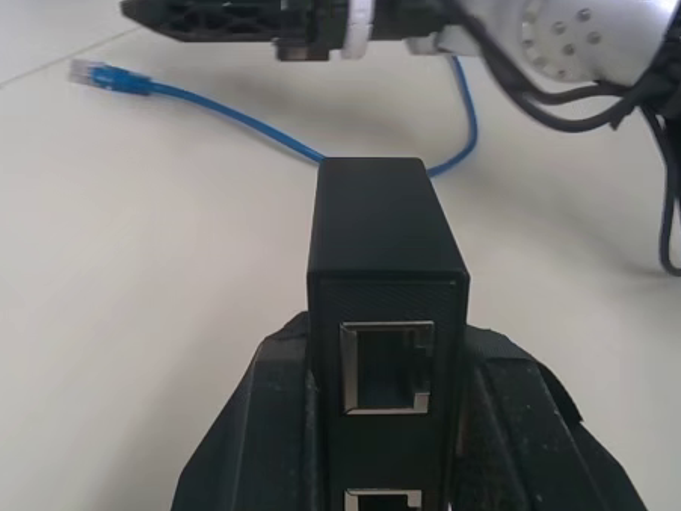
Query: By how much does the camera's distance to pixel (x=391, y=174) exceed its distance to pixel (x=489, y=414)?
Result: 0.043 m
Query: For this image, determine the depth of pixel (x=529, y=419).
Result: 0.066 m
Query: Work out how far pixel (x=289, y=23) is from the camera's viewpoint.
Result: 0.270 m
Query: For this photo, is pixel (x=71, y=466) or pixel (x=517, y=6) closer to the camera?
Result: pixel (x=71, y=466)
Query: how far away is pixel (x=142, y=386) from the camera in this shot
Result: 0.196 m
